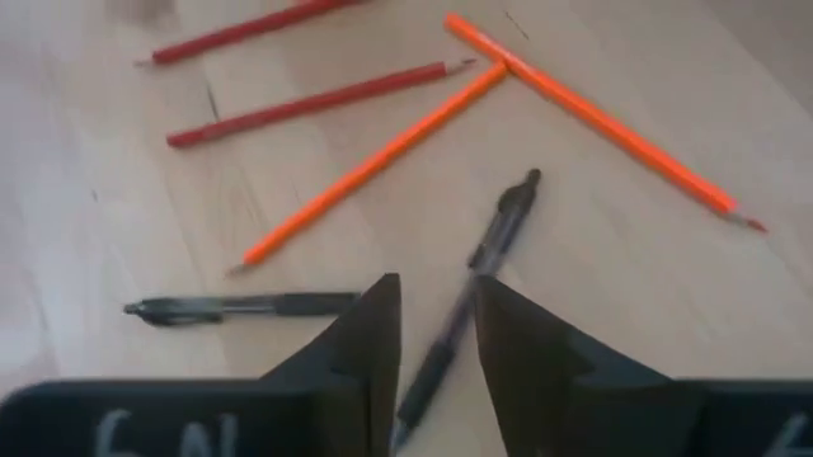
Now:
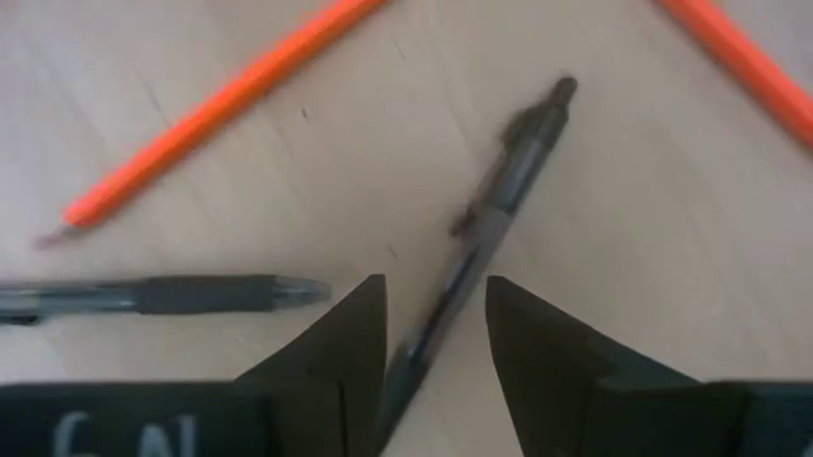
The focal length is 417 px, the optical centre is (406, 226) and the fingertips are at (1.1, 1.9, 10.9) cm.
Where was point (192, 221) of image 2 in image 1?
[312, 261]
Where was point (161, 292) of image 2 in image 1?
[291, 302]
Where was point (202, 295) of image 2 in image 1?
[315, 302]
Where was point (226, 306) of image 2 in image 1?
[327, 310]
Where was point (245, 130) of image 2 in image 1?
[343, 211]
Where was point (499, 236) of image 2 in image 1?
[497, 267]
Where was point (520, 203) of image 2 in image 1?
[509, 247]
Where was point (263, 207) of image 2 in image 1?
[352, 253]
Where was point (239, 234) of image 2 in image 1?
[337, 268]
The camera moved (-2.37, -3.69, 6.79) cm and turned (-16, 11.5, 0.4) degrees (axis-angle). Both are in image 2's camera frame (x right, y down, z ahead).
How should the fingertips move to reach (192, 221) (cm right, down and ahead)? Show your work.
Match in image 1: (312, 261)
Lens distortion: small
With the camera's turn undone = (312, 261) rotated by (16, -11.5, -0.4) degrees = (216, 142)
Shift in y = 142 − 221 = -79 px
Pixels from centre = 142 − 226 = -84 px
Depth = (focal length × move down − pixels from centre × move ahead) ÷ shift = (417 × (-3.69) − (-84) × 6.79) ÷ (-79) = (-1538.73 − (-570.36)) ÷ (-79) = -968.37 ÷ (-79) = 12.3 cm
Right of the camera = (x − centre x) × depth ÷ focal length = (192 − 406) × 12.3 ÷ 417 = -6.3 cm
Down from the camera = (y − centre y) × depth ÷ focal length = (221 − 226) × 12.3 ÷ 417 = -0.1 cm
From the fingertips = (right, down, depth) − fingertips = (-6.3, -0.1, 12.3) − (1.1, 1.9, 10.9) = (-7.4, -2.0, 1.4) cm
Between the fingers? no
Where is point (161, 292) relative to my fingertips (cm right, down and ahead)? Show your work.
Match in image 1: (291, 302)
Lens distortion: small
With the camera's turn undone = (291, 302) rotated by (16, -11.5, -0.4) degrees = (196, 187)
Shift in y = 187 − 292 = -105 px
Pixels from centre = 187 − 226 = -39 px
Depth = (focal length × move down − pixels from centre × move ahead) ÷ shift = (417 × (-3.69) − (-39) × 6.79) ÷ (-105) = (-1538.73 − (-264.81)) ÷ (-105) = -1273.92 ÷ (-105) = 12.1 cm
Right of the camera = (x − centre x) × depth ÷ focal length = (161 − 406) × 12.1 ÷ 417 = -7.1 cm
Down from the camera = (y − centre y) × depth ÷ focal length = (292 − 226) × 12.1 ÷ 417 = 1.9 cm
From the fingertips = (right, down, depth) − fingertips = (-7.1, 1.9, 12.1) − (1.1, 1.9, 10.9) = (-8.2, 0.0, 1.2) cm
Between the fingers? no
